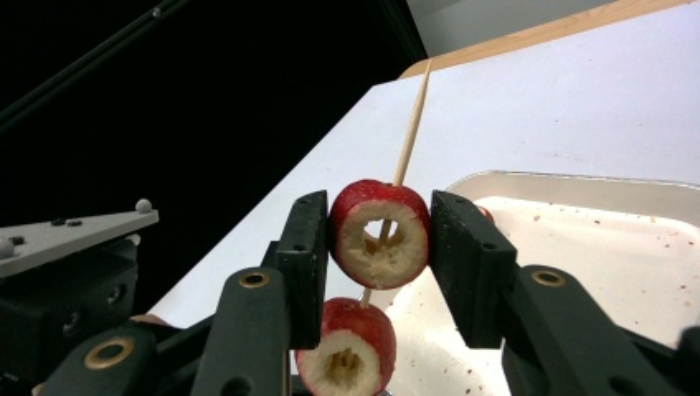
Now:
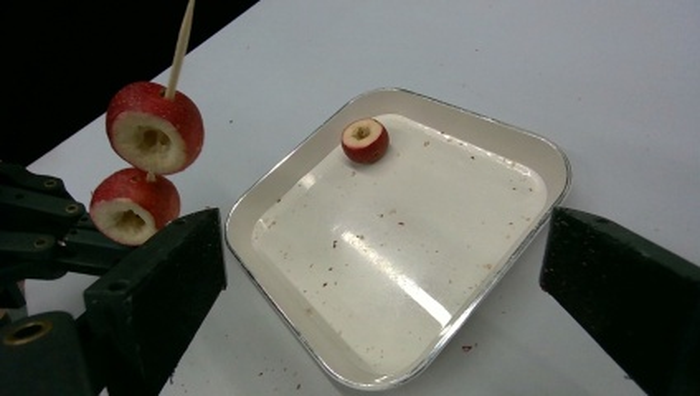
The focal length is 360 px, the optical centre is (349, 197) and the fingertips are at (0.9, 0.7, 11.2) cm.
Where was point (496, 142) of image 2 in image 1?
[620, 201]
